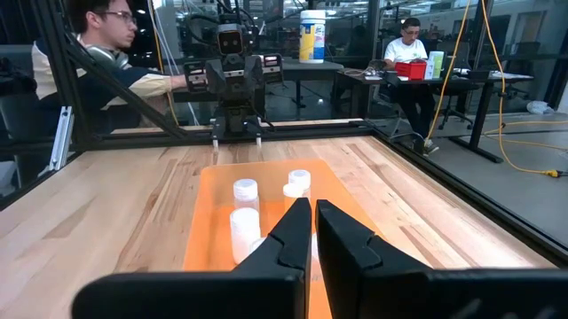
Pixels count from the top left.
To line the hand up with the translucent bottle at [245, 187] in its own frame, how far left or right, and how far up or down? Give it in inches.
2.7 in left, 4.5 in down.
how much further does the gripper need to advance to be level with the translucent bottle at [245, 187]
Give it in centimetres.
~25.2 cm.
